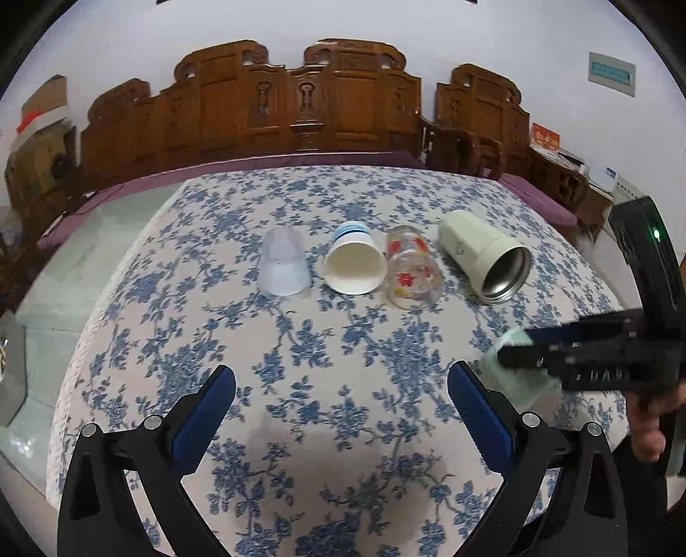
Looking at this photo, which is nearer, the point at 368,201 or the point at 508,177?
the point at 368,201

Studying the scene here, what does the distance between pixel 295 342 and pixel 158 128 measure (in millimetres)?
1527

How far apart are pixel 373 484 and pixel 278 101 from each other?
1441 millimetres

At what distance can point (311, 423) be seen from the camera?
201 millimetres

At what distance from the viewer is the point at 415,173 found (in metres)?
0.67

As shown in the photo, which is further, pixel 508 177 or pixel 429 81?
pixel 508 177

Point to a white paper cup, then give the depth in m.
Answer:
[354, 264], 0.294 m

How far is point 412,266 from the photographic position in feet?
0.91

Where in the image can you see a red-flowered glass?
(412, 270)

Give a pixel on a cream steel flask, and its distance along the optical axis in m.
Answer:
[485, 262], 0.275 m

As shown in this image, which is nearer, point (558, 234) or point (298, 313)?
point (298, 313)

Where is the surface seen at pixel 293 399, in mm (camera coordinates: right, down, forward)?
(-44, 96, 216)

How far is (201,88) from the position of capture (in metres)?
0.91

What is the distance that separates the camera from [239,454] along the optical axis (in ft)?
0.57

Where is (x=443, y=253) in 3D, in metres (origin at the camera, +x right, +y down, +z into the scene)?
(0.157, -0.059, 0.390)

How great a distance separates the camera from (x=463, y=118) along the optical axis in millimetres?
1146

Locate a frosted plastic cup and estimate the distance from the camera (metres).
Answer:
(285, 264), 0.286 metres

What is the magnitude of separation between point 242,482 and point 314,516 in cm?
6.2

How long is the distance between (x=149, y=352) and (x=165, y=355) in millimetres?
25

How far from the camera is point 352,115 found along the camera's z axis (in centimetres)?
111.7

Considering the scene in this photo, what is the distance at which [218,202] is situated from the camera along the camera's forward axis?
494 millimetres
